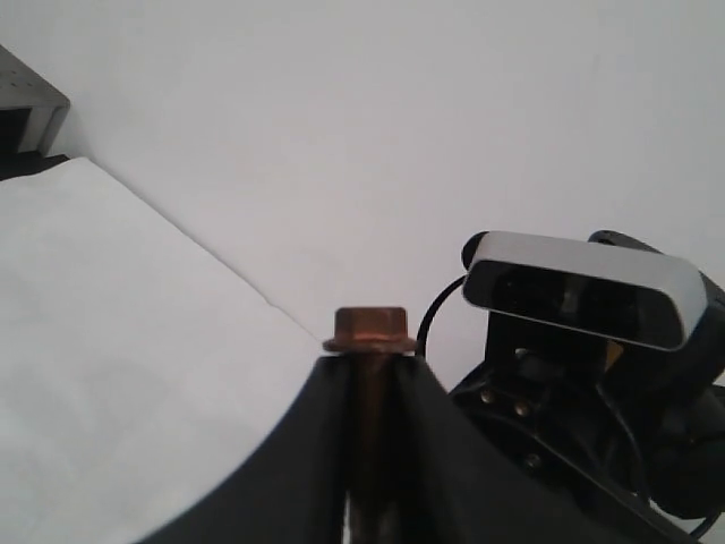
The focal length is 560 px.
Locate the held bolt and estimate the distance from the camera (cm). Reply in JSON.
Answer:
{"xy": [366, 328], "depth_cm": 11.2}

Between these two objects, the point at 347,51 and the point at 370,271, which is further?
the point at 370,271

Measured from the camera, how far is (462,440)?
0.270 ft

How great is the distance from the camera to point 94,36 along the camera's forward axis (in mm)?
664

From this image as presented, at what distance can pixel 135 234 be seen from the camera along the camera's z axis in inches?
26.06

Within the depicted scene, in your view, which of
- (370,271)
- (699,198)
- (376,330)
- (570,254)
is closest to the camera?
(376,330)

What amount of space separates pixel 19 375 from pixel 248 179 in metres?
0.325

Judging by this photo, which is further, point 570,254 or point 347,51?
point 347,51

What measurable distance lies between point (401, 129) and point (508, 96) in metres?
0.116

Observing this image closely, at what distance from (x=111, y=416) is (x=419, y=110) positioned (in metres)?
0.416

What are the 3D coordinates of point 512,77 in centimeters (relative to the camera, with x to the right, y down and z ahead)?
(15.2, -17.2, 57.0)

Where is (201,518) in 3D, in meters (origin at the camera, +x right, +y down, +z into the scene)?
(-0.018, 0.030, 0.063)

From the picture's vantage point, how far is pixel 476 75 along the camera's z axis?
1.895ft

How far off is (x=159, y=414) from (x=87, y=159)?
385 millimetres

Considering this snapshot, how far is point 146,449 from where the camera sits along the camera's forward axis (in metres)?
0.463

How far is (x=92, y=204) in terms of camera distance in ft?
2.147

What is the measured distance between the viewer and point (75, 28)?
666 millimetres

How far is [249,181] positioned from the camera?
2.227 feet
